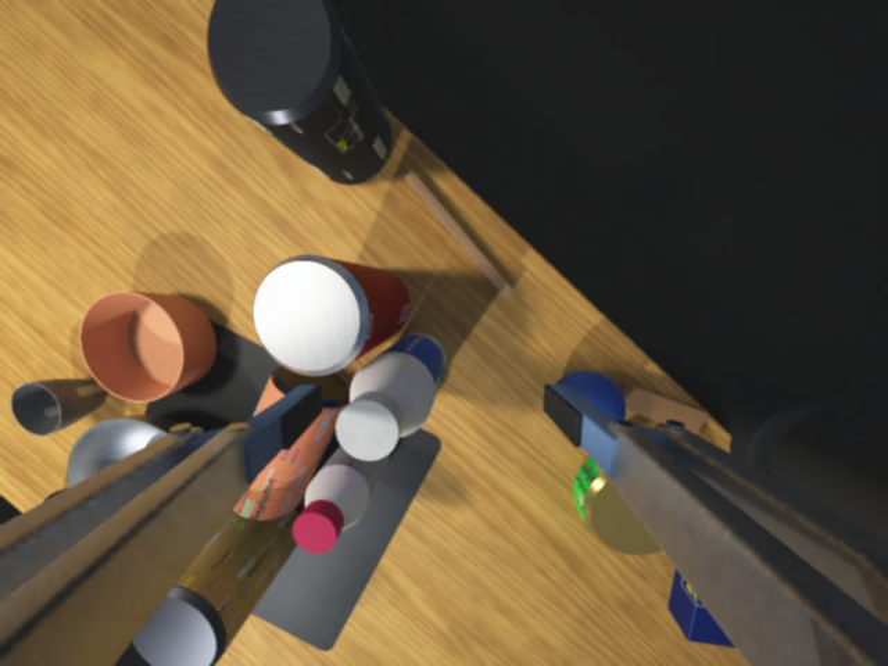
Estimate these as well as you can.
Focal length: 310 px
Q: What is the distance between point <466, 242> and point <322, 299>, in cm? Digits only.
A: 13.7
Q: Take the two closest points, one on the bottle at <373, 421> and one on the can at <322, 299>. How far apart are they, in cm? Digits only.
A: 0.5
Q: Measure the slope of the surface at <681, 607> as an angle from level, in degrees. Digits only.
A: 90
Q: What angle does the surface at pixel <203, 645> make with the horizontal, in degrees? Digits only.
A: 0
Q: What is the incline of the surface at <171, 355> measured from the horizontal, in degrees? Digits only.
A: 0
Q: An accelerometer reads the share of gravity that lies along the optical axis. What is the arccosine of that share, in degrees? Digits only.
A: 10
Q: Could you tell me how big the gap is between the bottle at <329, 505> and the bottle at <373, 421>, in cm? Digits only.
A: 5.9
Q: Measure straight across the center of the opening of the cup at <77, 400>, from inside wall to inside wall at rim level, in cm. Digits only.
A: 4.9
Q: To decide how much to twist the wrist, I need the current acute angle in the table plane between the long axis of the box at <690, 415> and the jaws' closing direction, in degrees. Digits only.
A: 19
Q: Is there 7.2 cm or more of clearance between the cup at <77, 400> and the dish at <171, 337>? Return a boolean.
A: False
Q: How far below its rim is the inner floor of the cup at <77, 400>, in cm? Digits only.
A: 3.7
